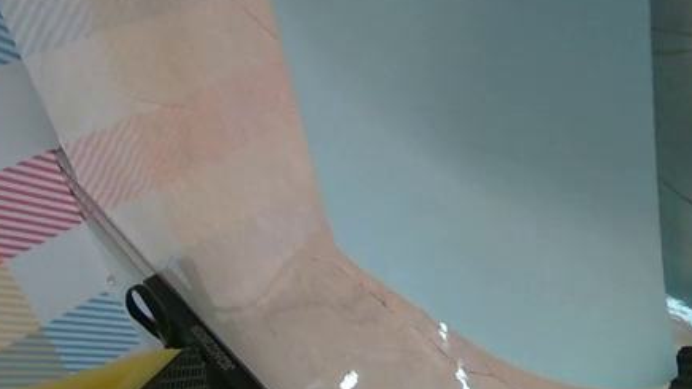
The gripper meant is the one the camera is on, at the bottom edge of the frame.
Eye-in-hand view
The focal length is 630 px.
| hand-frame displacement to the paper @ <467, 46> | Right 0.2 inches, up 1.6 inches and forward 1.3 inches. |
